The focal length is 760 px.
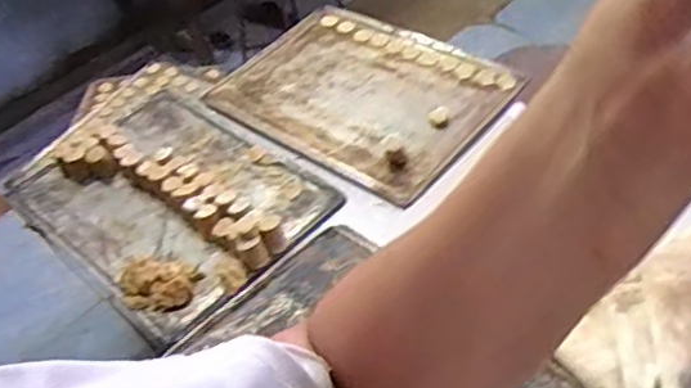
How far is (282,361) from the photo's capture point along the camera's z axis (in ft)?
1.095

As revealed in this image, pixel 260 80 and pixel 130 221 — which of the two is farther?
pixel 260 80

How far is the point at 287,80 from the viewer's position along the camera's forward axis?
4.262ft

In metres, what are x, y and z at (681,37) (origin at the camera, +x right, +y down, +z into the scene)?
(0.087, -0.041, 0.196)

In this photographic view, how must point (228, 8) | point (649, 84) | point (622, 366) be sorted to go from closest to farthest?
point (649, 84) < point (622, 366) < point (228, 8)

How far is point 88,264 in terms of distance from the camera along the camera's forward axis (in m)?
1.055

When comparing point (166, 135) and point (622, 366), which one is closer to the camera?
point (622, 366)

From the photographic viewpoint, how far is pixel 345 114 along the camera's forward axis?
1.239 m

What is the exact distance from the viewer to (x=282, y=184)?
113.9 cm

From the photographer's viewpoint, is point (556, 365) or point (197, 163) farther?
point (197, 163)

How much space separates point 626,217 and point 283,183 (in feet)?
3.061

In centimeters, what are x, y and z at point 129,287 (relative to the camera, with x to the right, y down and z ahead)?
(-28.8, 12.4, 100.7)

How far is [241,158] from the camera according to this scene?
3.840 ft

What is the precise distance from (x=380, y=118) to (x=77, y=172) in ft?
1.590

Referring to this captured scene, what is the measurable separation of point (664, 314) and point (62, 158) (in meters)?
0.886

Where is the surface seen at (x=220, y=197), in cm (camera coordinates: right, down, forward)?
(-17.8, 0.5, 108.0)

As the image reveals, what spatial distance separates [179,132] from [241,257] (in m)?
0.319

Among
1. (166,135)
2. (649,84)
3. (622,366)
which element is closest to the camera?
(649,84)

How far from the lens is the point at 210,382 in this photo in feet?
1.037

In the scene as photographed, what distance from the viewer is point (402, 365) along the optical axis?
0.343m

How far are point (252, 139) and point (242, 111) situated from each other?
0.085 metres

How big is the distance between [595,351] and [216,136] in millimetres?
674

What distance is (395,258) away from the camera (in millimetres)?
334
